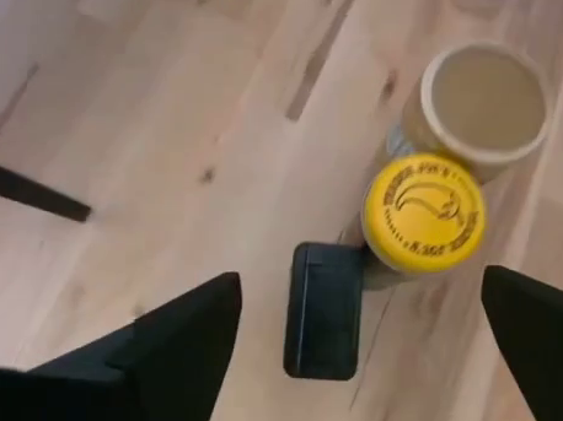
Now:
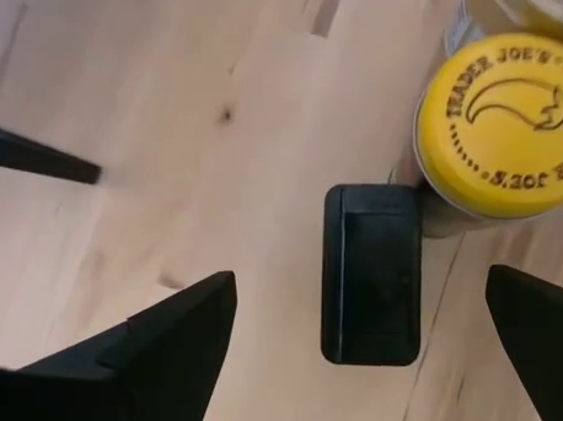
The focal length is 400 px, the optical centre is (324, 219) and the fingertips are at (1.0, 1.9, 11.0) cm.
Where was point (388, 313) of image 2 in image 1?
[336, 341]
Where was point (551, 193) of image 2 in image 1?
[446, 259]
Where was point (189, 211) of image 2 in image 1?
[167, 253]
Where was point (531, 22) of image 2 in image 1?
[439, 148]
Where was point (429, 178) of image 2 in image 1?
[369, 243]
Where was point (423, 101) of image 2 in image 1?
[369, 190]
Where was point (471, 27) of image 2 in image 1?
[403, 142]
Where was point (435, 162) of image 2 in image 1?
[375, 233]
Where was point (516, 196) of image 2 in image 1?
[425, 260]
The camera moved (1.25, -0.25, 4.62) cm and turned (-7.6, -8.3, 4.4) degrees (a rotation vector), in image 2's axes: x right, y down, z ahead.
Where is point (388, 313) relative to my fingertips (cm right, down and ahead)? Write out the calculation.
Match in image 1: (336, 341)
Lens distortion: small
With the camera's turn undone = (336, 341) rotated by (7.6, 8.3, -4.4) degrees = (401, 283)
Disparity in y = 283 − 313 = -30 px
Pixels from centre = 283 − 219 = 64 px
Depth = (focal length × move down − pixels from centre × move ahead) ÷ disparity = (400 × (-0.25) − 64 × 4.62) ÷ (-30) = (-100 − 295.68) ÷ (-30) = -395.68 ÷ (-30) = 13.2 cm
Right of the camera = (x − centre x) × depth ÷ focal length = (388 − 324) × 13.2 ÷ 400 = 2.1 cm
Down from the camera = (y − centre y) × depth ÷ focal length = (313 − 219) × 13.2 ÷ 400 = 3.1 cm
From the fingertips = (right, down, depth) − fingertips = (2.1, 3.1, 13.2) − (1.0, 1.9, 11.0) = (1.1, 1.2, 2.2) cm
If I closed now, would that point be between the fingertips? no
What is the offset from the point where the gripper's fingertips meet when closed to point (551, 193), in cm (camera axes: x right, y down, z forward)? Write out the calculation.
Match in image 1: (446, 259)
Lens distortion: small
With the camera's turn undone = (446, 259) rotated by (7.6, 8.3, -4.4) degrees = (513, 194)
Disparity in x = 513 − 551 = -38 px
Pixels from centre = 513 − 324 = 189 px
Depth = (focal length × move right − pixels from centre × move ahead) ÷ disparity = (400 × 1.25 − 189 × 4.62) ÷ (-38) = (500 − 873.18) ÷ (-38) = -373.18 ÷ (-38) = 9.8 cm
Right of the camera = (x − centre x) × depth ÷ focal length = (551 − 324) × 9.8 ÷ 400 = 5.6 cm
Down from the camera = (y − centre y) × depth ÷ focal length = (193 − 219) × 9.8 ÷ 400 = -0.6 cm
From the fingertips = (right, down, depth) − fingertips = (5.6, -0.6, 9.8) − (1.0, 1.9, 11.0) = (4.6, -2.5, -1.2) cm
If I closed now, would that point be between the fingertips? no
